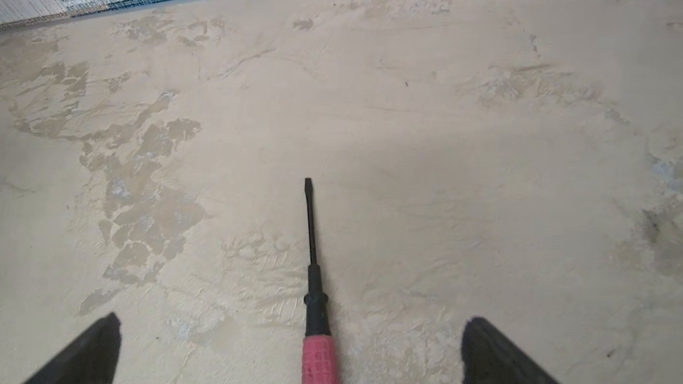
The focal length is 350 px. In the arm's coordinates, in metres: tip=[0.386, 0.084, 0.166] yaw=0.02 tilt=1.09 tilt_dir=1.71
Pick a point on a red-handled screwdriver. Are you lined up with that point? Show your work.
Red-handled screwdriver: at (319, 379)
Going straight down, the gripper lands at: (340, 376)
Error right in the picture ≈ -0.012 m
Error up in the picture ≈ -0.002 m
Picture right, in the arm's axes = (cos(yaw), sin(yaw)) = (cos(0.02), sin(0.02)) = (1.000, 0.020)
Picture up, in the arm's axes = (-sin(yaw), cos(yaw)) = (-0.020, 1.000)
Move = error right × picture right + error up × picture up = -0.012 × (1.000, 0.020) + (-0.002) × (-0.020, 1.000) = (-0.012, -0.002) m
Goal = tip + move = (0.386, 0.084) + (-0.012, -0.002) = (0.374, 0.082) m
Length of the move = √((-0.012)² + (-0.002)²) = 0.012 m
Lined up (within 0.02 m)? 0.012 < 0.02, so yes
